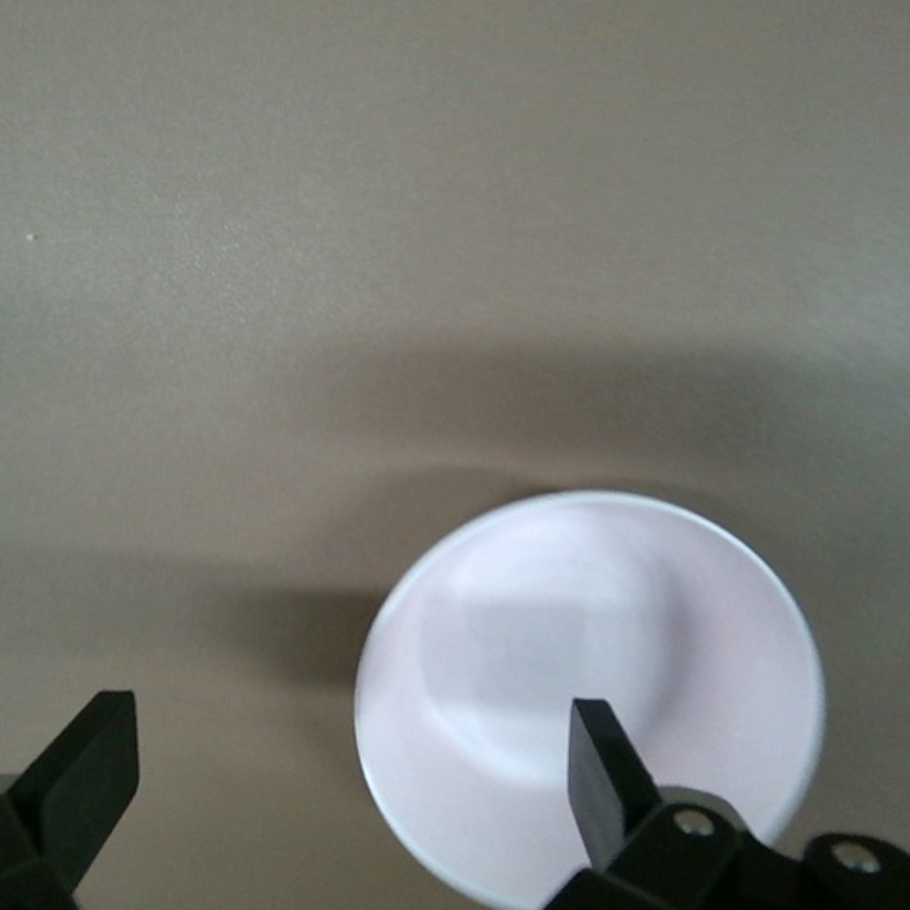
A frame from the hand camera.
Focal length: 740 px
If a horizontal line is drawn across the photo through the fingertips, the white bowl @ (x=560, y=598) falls above it.
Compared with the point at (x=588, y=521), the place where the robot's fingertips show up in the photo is lower.
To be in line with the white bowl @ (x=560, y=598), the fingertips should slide 6.0 cm right.
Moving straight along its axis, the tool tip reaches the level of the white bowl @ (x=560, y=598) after 6.4 cm.
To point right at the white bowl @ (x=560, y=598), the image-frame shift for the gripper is up.
